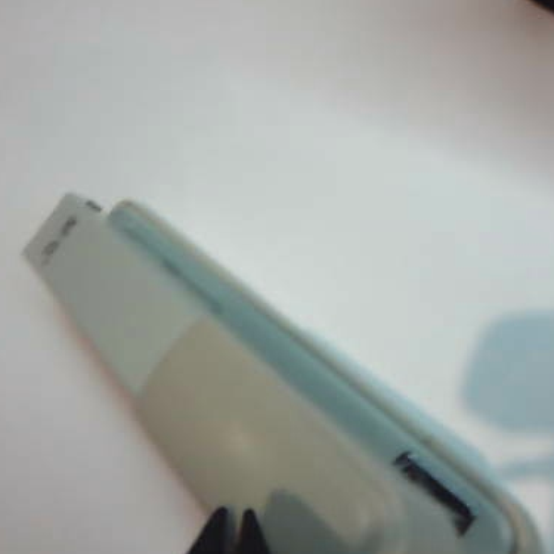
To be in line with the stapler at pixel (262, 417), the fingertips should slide 0.002 meters right.
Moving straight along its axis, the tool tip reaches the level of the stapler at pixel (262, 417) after 0.026 meters.
